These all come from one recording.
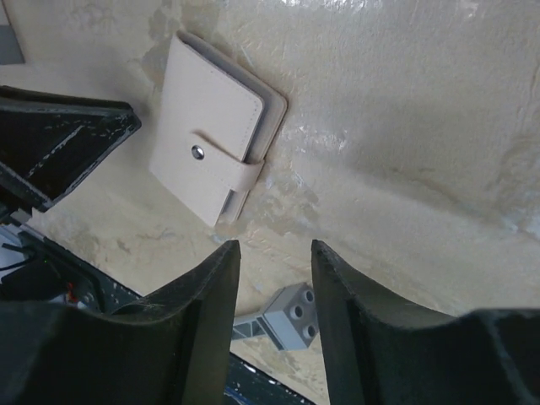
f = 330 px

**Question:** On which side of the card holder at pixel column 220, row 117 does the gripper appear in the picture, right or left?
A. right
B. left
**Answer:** A. right

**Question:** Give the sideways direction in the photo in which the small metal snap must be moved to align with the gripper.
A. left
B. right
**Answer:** B. right

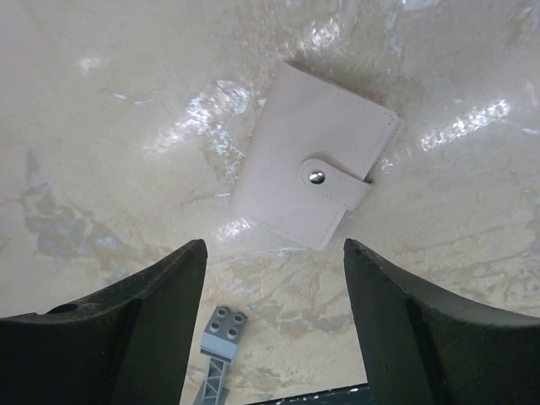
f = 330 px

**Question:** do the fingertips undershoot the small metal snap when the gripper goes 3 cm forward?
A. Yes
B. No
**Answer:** A. Yes

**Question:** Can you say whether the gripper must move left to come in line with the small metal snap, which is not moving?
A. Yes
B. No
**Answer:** B. No

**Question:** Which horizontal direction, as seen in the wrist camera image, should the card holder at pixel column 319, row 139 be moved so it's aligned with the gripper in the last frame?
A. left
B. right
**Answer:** A. left

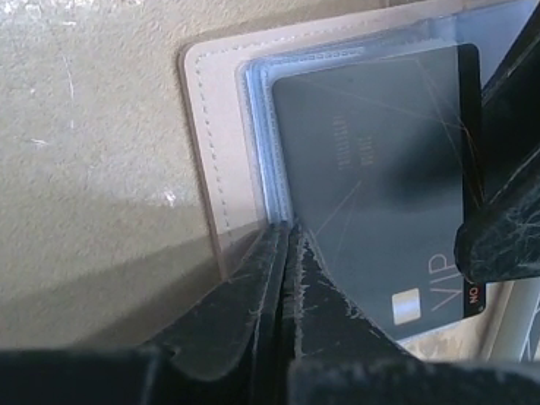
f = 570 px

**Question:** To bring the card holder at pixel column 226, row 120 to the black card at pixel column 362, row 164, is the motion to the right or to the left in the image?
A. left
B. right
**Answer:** B. right

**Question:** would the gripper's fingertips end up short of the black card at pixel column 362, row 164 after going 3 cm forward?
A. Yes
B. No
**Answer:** B. No

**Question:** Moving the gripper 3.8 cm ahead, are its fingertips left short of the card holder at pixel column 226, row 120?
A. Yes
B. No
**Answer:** B. No

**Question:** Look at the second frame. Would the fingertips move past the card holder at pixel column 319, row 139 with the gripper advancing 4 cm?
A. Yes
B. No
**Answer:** B. No

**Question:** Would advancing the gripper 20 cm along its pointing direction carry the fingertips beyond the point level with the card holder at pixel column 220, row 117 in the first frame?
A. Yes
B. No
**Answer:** A. Yes

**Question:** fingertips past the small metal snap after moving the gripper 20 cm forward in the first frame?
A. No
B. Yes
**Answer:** B. Yes

